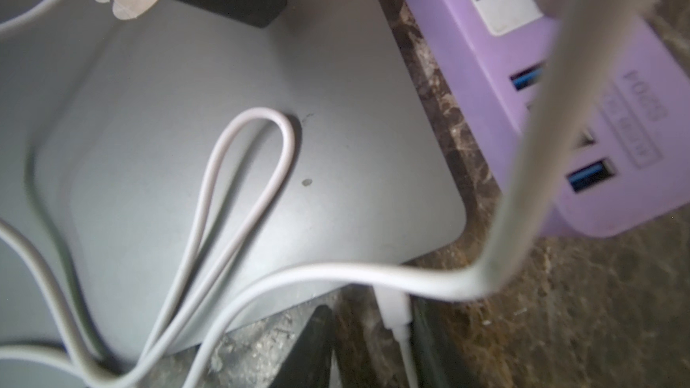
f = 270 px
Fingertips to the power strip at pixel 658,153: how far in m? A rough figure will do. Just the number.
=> 0.10
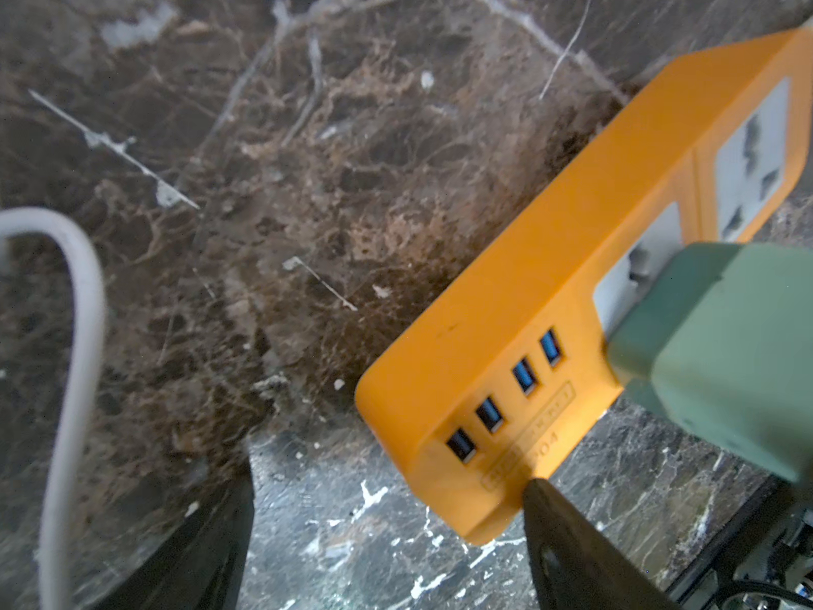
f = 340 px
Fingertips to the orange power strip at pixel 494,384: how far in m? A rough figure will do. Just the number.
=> 0.05
